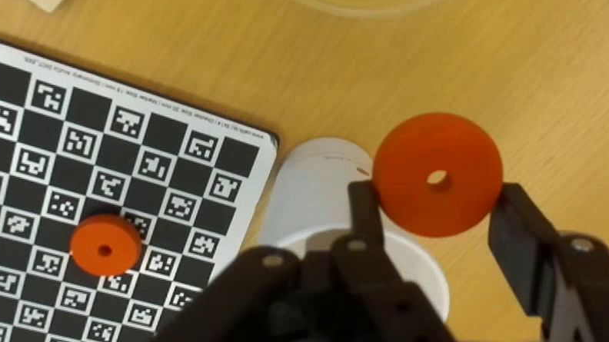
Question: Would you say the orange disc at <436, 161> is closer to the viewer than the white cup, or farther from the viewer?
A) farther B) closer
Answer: B)

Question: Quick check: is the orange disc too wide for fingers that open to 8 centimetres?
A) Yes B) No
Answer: B)

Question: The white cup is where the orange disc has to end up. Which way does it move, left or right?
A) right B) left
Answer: B)

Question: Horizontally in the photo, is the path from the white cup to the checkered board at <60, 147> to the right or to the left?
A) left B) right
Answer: A)

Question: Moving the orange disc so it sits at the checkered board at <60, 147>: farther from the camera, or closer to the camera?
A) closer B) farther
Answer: B)

